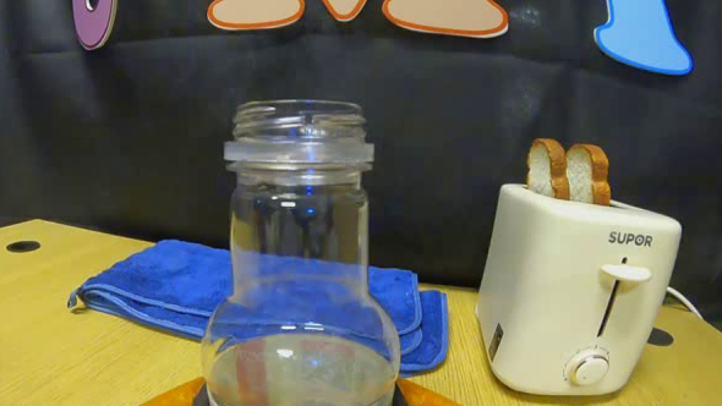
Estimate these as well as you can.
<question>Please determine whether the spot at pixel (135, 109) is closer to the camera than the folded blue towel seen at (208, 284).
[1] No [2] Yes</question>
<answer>1</answer>
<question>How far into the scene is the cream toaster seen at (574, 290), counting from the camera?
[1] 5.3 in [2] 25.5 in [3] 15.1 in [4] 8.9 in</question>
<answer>4</answer>
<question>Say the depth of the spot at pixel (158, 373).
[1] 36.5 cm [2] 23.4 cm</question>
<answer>2</answer>
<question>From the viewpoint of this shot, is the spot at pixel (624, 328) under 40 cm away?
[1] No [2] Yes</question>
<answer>2</answer>
